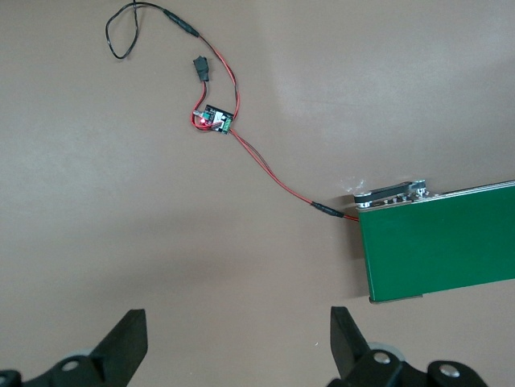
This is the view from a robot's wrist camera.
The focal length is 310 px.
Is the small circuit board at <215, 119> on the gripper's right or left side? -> For the small circuit board at <215, 119>, it's left.
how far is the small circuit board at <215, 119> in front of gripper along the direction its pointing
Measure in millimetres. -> Approx. 372 mm.
